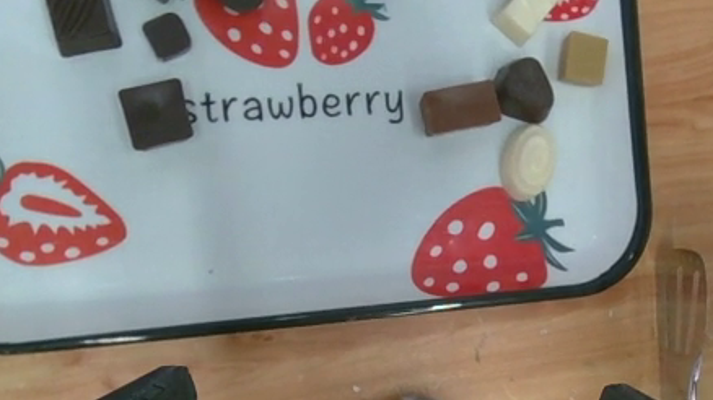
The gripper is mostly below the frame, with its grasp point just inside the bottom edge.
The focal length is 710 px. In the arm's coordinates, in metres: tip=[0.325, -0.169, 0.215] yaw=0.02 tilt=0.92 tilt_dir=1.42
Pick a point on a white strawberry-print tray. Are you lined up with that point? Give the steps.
White strawberry-print tray: at (310, 217)
Where the gripper would land, going straight down: (308, 353)
Error right in the picture ≈ -0.002 m
Error up in the picture ≈ 0.066 m
Picture right, in the arm's axes = (cos(yaw), sin(yaw)) = (cos(0.02), sin(0.02)) = (1.000, 0.020)
Picture up, in the arm's axes = (-sin(yaw), cos(yaw)) = (-0.020, 1.000)
Move = error right × picture right + error up × picture up = -0.002 × (1.000, 0.020) + 0.066 × (-0.020, 1.000) = (-0.003, 0.066) m
Target = tip + move = (0.325, -0.169) + (-0.003, 0.066) = (0.322, -0.103) m
Length of the move = √((-0.003)² + 0.066²) = 0.066 m
Lined up (within 0.02 m)? 0.066 ≥ 0.02, so no
